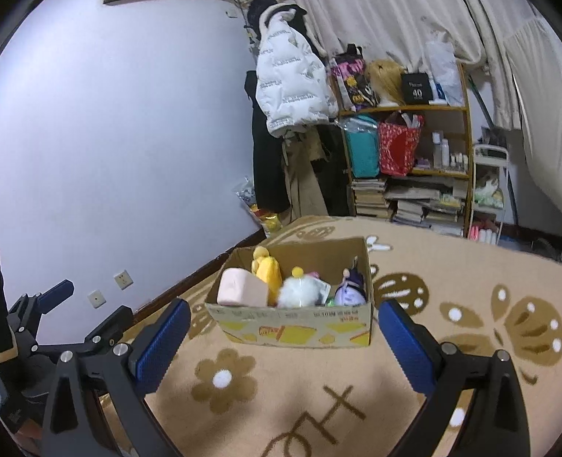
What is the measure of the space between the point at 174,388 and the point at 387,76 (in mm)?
1353

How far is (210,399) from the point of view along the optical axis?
0.261 m

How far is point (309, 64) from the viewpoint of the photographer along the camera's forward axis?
0.875 m

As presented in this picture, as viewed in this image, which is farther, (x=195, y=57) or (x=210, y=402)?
(x=195, y=57)

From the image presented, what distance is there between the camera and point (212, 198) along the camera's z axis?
1.303m

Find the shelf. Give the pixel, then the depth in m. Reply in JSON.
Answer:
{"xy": [441, 173], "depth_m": 0.863}

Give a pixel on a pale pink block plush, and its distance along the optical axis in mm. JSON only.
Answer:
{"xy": [243, 291], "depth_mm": 293}

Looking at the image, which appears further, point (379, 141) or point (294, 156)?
point (294, 156)

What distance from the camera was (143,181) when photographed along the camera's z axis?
101.0 centimetres

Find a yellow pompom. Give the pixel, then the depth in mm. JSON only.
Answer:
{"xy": [298, 272], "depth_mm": 325}

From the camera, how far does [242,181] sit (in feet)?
4.639

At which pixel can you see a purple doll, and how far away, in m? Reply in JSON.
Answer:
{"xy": [349, 291], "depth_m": 0.316}

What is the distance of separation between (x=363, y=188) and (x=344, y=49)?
87.0 centimetres

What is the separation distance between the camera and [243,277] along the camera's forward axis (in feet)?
0.997

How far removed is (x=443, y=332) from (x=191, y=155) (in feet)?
4.316

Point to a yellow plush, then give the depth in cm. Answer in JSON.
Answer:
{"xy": [267, 269], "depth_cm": 36.8}

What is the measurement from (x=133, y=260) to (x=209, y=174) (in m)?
0.656

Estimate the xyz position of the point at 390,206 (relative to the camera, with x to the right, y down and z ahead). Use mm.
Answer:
(616, -129, 1163)

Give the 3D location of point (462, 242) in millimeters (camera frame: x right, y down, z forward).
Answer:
(447, 31, 427)

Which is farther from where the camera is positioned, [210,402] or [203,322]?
[203,322]

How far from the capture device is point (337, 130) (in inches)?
49.56

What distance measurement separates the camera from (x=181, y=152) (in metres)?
1.121
